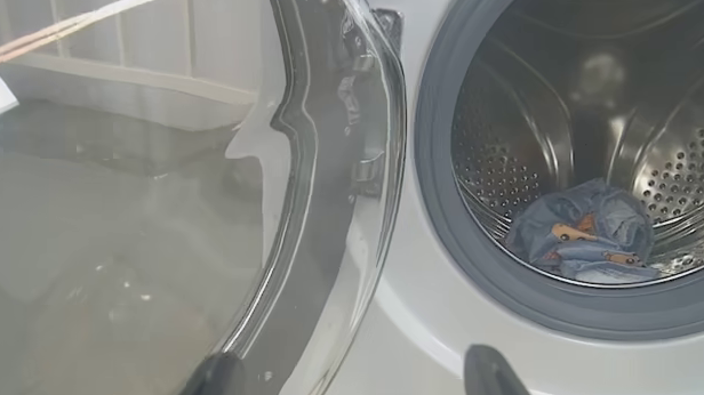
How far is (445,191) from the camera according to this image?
1.434 feet

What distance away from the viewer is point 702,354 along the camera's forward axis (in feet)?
1.402

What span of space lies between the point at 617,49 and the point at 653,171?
0.508 feet

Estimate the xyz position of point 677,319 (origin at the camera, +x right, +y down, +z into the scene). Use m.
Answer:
(0.258, 0.096, 0.425)

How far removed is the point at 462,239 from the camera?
1.484 ft

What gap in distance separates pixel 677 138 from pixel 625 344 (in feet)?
1.057

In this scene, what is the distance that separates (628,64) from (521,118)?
12.7cm

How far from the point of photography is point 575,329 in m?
0.454

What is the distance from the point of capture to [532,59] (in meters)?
0.653

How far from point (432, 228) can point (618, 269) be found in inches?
8.19

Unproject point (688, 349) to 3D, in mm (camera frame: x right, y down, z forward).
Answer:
(273, 123, 430)

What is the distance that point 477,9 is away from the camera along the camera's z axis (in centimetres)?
38.1

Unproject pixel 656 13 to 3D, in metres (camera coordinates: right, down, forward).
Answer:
(0.318, -0.192, 0.593)

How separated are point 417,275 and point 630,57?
0.371 meters

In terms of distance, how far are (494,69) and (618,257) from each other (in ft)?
0.841

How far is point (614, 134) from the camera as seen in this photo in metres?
0.668

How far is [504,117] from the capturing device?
0.672 m

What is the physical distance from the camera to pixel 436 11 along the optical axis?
0.391m
